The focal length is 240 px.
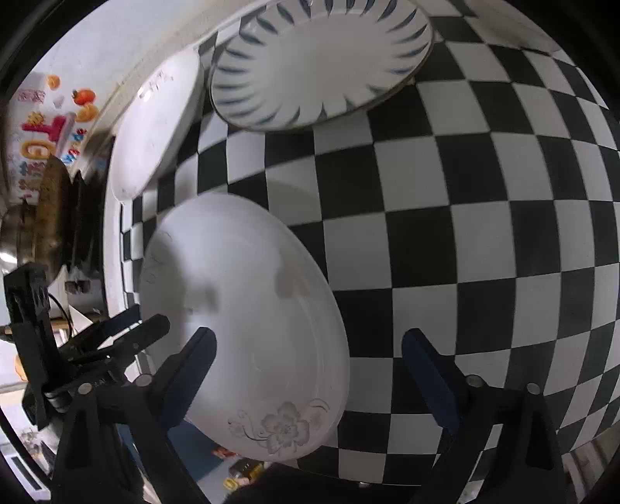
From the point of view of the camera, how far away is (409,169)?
122 millimetres

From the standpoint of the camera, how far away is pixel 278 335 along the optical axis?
163mm

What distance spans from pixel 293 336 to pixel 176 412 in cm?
10.1

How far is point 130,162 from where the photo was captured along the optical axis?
26.7cm

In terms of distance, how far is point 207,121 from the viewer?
0.618 ft

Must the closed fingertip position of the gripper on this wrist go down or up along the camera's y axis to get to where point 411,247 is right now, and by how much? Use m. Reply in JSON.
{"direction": "up", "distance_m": 0.045}

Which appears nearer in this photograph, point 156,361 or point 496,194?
point 496,194

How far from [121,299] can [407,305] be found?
0.382 meters

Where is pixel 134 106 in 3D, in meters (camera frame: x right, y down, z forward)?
(-0.319, -0.288, 0.280)

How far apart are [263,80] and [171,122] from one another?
0.456 ft

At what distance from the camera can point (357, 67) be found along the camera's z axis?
0.128 m

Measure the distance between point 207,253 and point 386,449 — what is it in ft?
0.691

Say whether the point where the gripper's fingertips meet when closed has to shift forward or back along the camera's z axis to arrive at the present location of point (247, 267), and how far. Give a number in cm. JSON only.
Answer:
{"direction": "forward", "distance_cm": 3.9}

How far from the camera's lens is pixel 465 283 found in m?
0.114

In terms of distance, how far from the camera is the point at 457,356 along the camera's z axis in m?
0.116

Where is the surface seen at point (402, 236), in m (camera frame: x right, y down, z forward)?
(0.054, -0.015, 0.128)

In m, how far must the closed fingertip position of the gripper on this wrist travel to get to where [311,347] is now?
0.029

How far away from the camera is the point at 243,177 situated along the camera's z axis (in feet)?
0.557

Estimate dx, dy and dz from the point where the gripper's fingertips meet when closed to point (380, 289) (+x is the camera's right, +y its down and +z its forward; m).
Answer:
(0.042, -0.021, 0.005)

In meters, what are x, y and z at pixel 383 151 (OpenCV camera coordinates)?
(0.046, -0.067, 0.128)

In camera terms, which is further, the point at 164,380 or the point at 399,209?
the point at 399,209

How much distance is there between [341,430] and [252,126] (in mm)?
233

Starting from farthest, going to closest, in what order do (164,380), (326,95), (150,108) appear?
(150,108)
(326,95)
(164,380)

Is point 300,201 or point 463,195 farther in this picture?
point 300,201

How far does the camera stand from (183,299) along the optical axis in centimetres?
20.3

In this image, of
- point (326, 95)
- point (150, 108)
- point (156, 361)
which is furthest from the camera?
point (150, 108)

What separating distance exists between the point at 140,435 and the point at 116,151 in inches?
18.22
